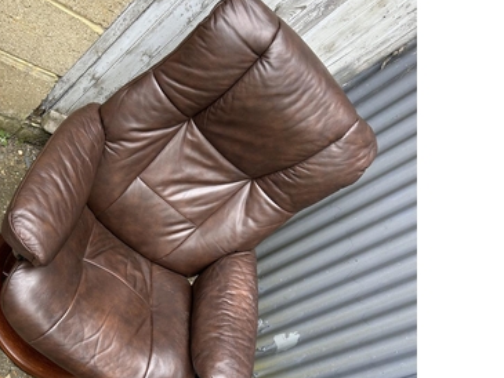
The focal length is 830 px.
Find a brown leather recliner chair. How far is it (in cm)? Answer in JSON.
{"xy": [171, 213], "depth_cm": 218.6}
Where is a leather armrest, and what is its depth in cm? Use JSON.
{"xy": [55, 188], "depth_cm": 187.8}
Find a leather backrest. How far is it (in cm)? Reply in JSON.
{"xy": [224, 141], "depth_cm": 208.9}
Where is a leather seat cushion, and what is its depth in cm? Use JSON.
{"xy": [107, 316], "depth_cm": 202.0}
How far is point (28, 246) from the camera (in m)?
1.81
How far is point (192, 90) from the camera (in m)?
1.97
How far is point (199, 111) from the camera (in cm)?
205.1
